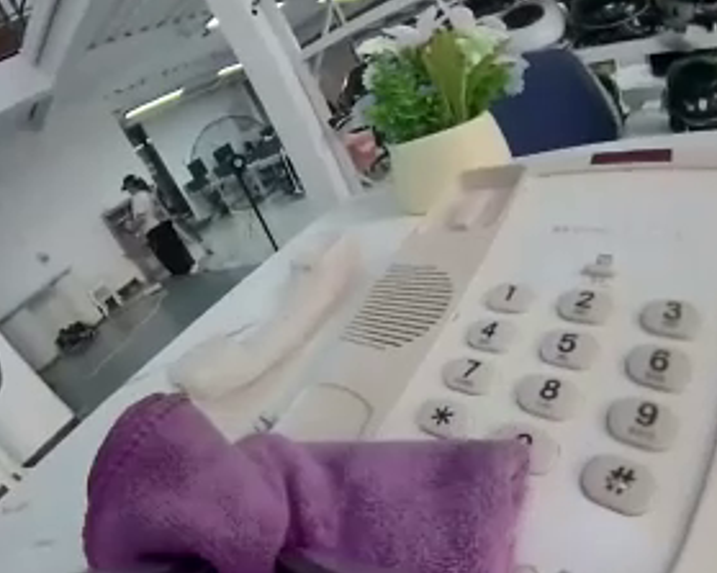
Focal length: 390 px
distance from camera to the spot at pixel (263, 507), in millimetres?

Roughly 87 millimetres.

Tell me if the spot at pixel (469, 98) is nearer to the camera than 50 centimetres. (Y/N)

Y

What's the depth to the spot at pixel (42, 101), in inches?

Estimated at 130.1 inches.

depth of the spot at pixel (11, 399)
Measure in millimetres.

The spot at pixel (11, 399) sits about 1593 millimetres away.

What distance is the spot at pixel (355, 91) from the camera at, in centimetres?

Its depth is about 198.2 centimetres.

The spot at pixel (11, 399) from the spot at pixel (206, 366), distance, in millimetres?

It's about 2385 millimetres.

